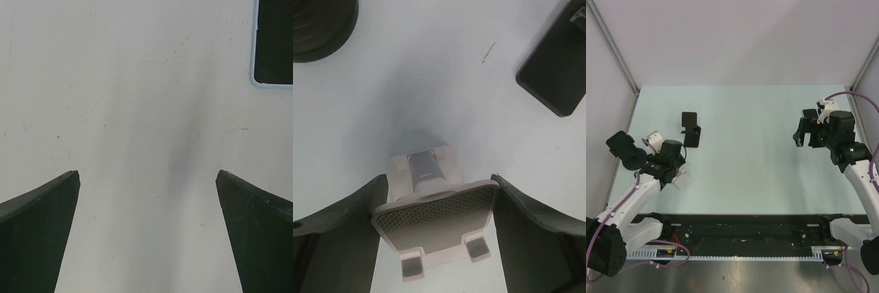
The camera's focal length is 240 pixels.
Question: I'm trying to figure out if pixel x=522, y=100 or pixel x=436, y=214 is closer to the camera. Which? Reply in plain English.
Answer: Between pixel x=522, y=100 and pixel x=436, y=214, the one more in the foreground is pixel x=436, y=214.

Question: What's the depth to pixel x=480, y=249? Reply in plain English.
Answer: Measured from the camera, pixel x=480, y=249 is 171 mm away.

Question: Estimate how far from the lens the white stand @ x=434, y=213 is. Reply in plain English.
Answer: The camera sees the white stand @ x=434, y=213 at a depth of 123 mm.

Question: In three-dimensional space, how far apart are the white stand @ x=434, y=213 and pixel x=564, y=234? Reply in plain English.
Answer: The vector from the white stand @ x=434, y=213 to pixel x=564, y=234 has a length of 73 mm.

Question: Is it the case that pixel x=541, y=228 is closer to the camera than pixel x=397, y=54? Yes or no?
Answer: yes

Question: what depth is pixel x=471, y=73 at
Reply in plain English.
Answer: Relative to the camera, pixel x=471, y=73 sits at a depth of 241 mm.

